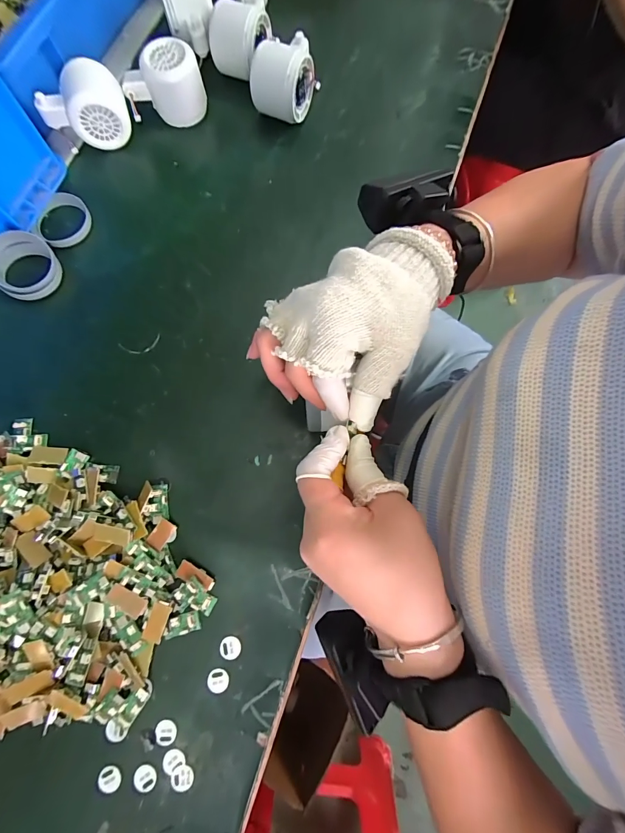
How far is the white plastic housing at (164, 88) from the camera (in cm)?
38.1
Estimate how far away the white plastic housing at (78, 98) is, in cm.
37.1
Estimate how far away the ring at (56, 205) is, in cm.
37.2
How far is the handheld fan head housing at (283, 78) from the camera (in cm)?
37.7
